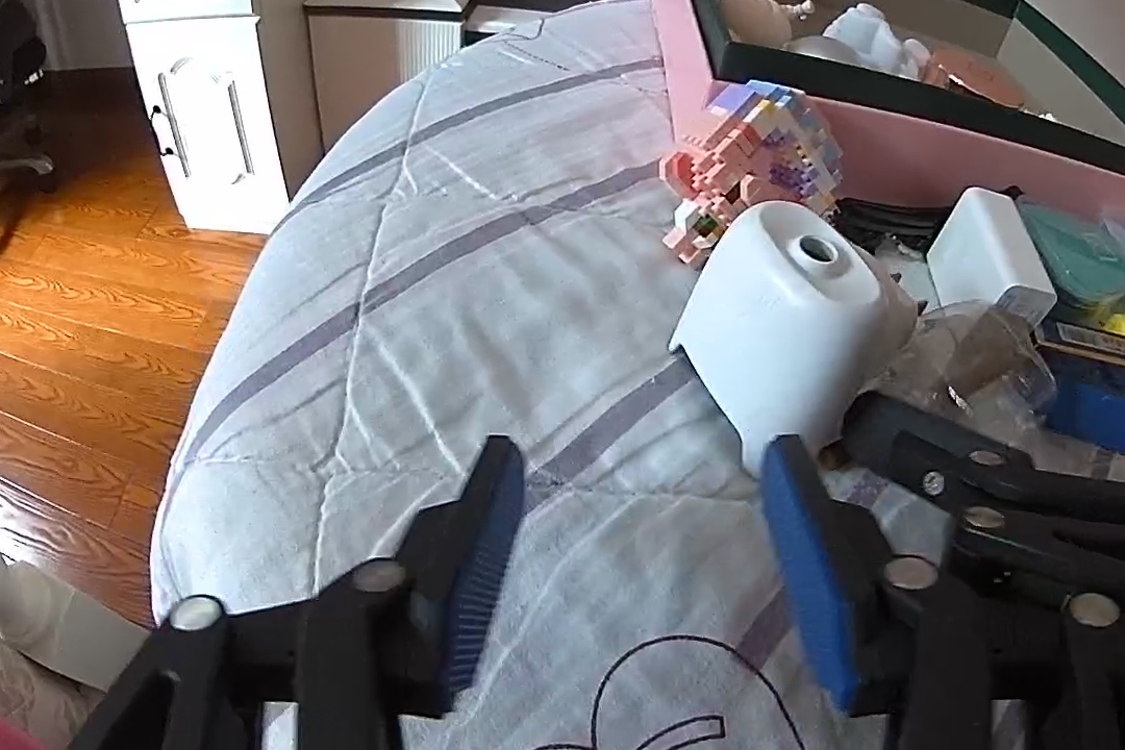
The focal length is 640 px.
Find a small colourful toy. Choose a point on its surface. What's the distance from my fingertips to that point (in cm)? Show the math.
Where the fingertips would meet: at (634, 453), depth: about 13.1 cm
Small colourful toy: at (770, 144), depth: about 18.6 cm
Ahead = object depth - fingertip depth = 18.6 - 13.1 = 5.5 cm
Right of the fingertips: about 4.0 cm
Down from the fingertips: about -7.7 cm
Total distance = sqrt(ahead^2 + right^2 + down^2) = sqrt(5.5^2 + 4.0^2 + (-7.7)^2) = 10.3 cm
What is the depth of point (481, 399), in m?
0.152
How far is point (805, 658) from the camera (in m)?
0.118
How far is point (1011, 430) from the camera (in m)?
0.165
